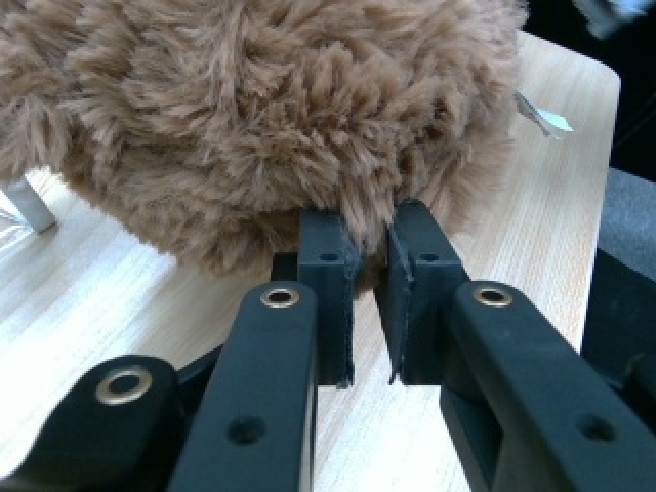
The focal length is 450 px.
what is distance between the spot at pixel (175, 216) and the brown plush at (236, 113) About 2.9 centimeters
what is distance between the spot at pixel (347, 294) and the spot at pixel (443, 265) About 1.9 centimeters
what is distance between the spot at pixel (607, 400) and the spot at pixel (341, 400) About 13.4 centimeters
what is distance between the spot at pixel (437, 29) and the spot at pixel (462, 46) About 0.7 centimeters
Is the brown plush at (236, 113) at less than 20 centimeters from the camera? Yes
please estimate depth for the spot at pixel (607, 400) About 5.3 centimeters
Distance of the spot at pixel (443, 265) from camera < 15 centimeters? Yes
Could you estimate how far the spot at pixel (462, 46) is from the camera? About 9.6 centimeters
